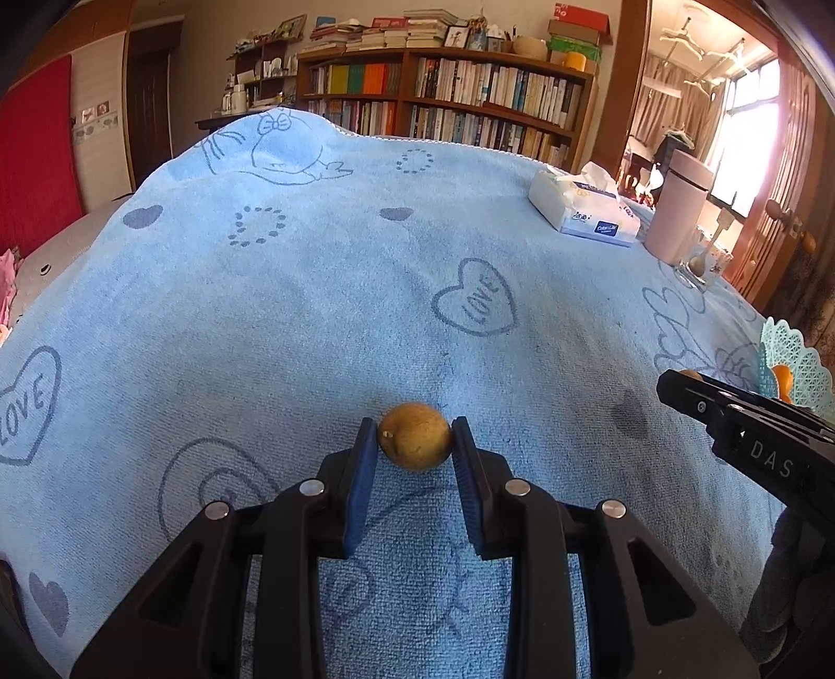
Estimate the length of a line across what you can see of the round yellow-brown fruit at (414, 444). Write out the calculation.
True size ≈ 2.5 cm
Endpoints: (414, 402), (414, 470)
Size in the image = 470 - 402 = 68 px
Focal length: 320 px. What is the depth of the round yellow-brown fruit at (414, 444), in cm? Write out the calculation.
Distance from the camera = focal length · true size / size in the image = 320 · 2.5 / 68 = 11.8 cm
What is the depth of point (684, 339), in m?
0.217
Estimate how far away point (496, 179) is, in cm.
37.6
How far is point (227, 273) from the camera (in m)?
0.187
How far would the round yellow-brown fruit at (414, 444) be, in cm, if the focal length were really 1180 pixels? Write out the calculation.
Distance from the camera = focal length · true size / size in the image = 1180 · 2.5 / 68 = 43.4 cm
